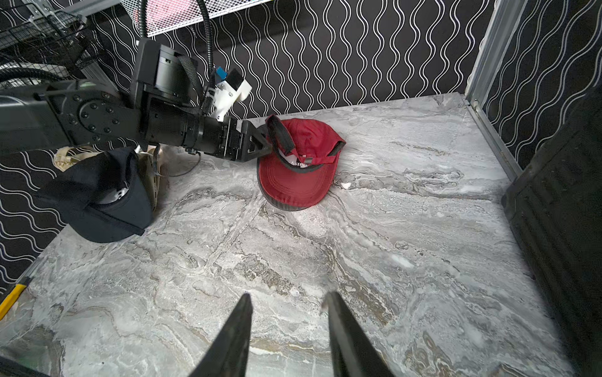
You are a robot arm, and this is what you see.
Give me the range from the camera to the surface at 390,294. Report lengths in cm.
Estimated at 32.2 centimeters.
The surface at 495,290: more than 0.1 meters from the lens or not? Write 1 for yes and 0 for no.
1
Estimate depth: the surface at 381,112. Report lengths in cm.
62.4 centimeters or so.
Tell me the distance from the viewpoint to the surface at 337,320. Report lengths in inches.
3.0 inches, roughly.
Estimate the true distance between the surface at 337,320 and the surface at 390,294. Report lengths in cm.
About 30.1 centimeters apart.
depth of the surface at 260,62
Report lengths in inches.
Estimated at 26.0 inches.
